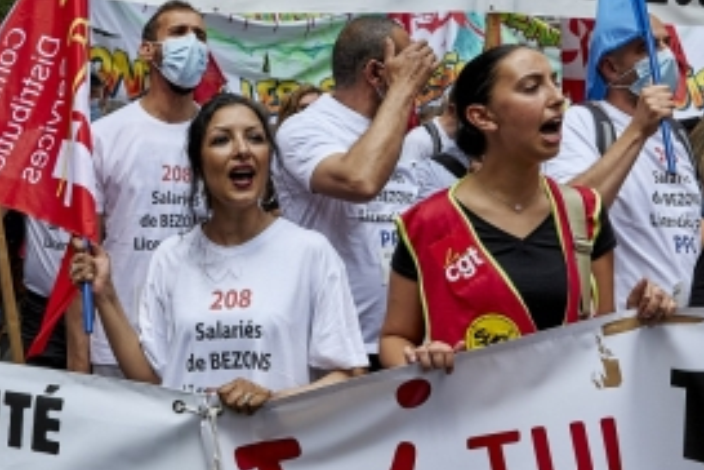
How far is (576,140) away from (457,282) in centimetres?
137

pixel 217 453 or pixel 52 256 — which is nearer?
pixel 217 453

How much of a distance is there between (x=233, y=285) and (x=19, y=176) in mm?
594

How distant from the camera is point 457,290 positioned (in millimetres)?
3874

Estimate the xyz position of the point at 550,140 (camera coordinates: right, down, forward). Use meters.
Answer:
(0.48, -0.23, 4.02)

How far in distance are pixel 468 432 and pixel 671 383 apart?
484mm

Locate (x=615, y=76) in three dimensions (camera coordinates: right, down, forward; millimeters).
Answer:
(807, -488, 5100)

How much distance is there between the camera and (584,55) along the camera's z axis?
724 cm

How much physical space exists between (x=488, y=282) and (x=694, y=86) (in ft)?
17.9

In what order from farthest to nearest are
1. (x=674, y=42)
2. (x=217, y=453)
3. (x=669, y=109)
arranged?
(x=674, y=42)
(x=669, y=109)
(x=217, y=453)

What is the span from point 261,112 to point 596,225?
0.89m

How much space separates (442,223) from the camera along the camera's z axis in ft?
12.9

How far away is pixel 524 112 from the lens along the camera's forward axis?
13.2 ft

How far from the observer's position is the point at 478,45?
11269mm

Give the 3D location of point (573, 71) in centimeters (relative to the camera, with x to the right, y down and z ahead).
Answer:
(99, -73, 740)

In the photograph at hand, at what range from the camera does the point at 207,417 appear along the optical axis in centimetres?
359

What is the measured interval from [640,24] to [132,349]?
1.71 meters

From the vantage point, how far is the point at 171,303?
3979 millimetres

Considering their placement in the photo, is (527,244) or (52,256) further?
(52,256)

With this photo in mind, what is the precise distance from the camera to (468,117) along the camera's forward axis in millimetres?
4163

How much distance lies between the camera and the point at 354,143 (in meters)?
4.64

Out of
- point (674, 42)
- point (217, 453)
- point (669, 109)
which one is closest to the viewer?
point (217, 453)
